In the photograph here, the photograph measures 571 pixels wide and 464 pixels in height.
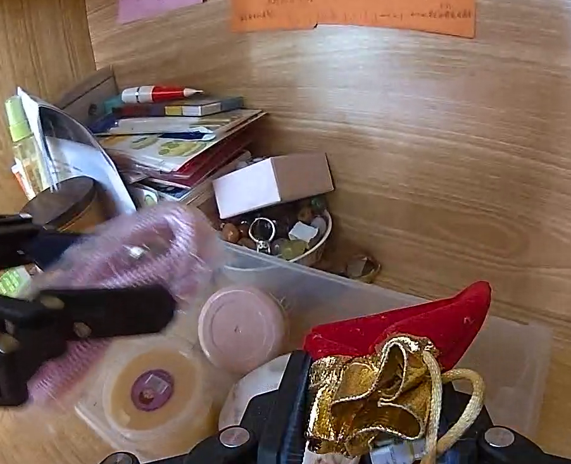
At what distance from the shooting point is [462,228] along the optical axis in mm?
288

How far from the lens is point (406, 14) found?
230 millimetres

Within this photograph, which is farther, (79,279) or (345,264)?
(345,264)

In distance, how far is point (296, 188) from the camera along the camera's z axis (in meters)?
0.299

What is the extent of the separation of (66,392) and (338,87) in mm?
271

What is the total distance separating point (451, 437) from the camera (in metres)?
0.067

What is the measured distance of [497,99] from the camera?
0.224 m

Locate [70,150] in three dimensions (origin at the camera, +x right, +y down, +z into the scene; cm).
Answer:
(-22.0, -8.4, 34.7)

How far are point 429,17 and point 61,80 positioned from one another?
0.446 m

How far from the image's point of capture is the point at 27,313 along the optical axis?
0.100 metres

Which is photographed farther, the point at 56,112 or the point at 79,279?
the point at 56,112

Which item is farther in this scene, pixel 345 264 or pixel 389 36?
pixel 345 264

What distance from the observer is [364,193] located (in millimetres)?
329

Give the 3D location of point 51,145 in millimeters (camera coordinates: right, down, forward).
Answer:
(-253, -94, 357)

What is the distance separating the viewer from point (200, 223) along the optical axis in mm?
161

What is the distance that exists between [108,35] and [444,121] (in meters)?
0.418
